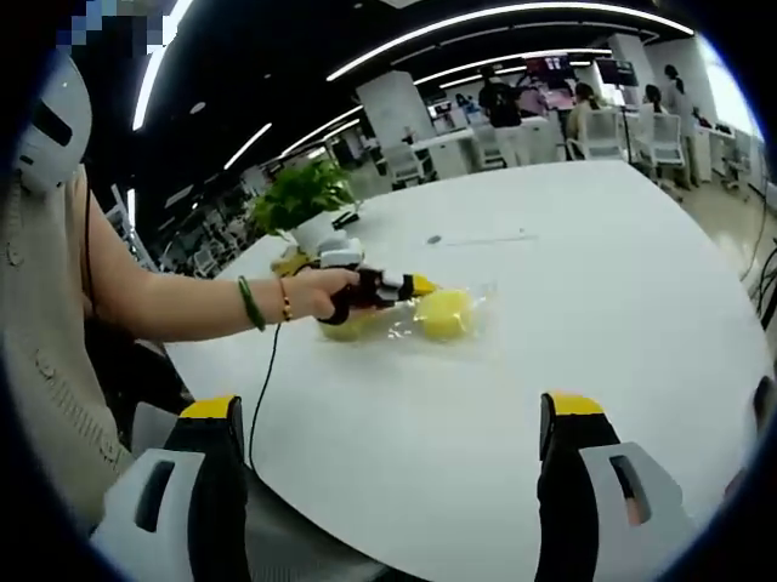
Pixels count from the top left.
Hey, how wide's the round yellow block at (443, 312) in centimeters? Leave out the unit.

8.2

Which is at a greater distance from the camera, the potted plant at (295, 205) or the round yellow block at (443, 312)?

potted plant

